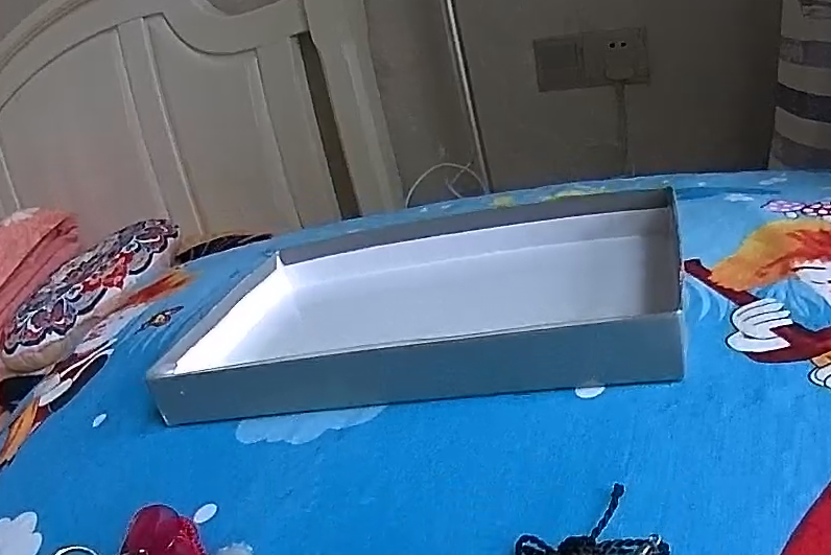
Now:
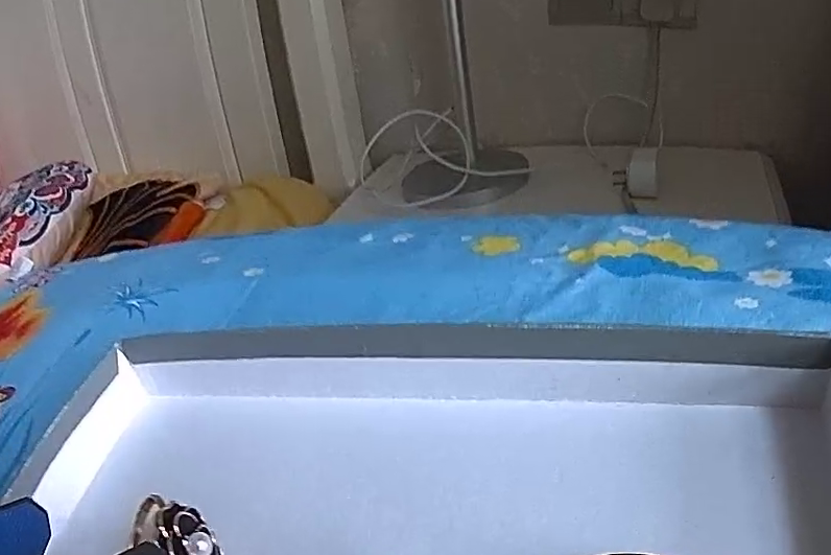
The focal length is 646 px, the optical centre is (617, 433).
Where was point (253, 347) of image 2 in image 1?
[365, 241]
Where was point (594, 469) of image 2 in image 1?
[547, 263]
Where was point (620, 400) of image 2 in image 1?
[563, 240]
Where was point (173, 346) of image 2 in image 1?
[315, 249]
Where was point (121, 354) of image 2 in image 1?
[278, 260]
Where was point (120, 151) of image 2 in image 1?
[196, 216]
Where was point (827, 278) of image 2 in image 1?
[694, 190]
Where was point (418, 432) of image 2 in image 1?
[458, 266]
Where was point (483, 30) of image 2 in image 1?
[490, 102]
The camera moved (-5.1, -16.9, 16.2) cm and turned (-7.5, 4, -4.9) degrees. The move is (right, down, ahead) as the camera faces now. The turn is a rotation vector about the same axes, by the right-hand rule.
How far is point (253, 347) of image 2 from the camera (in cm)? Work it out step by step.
Match in image 1: (365, 241)
Lens distortion: too large to triangulate
Estimated depth ≈ 21.6 cm
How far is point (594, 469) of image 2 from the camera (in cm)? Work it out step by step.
Match in image 1: (547, 263)
Lens distortion: small
Without the rotation = (547, 263) rotated by (7.5, -4, 4.9) degrees = (516, 159)
Shift in y = 159 - 469 = -310 px
Pixels from centre = 159 - 433 = -274 px
Depth = (focal length * move down - pixels from centre * move ahead) / shift = (646 * (-16.9) - (-274) * 16.2) / (-310) = (-10917.4 - (-4438.8)) / (-310) = -6478.6 / (-310) = 20.9 cm
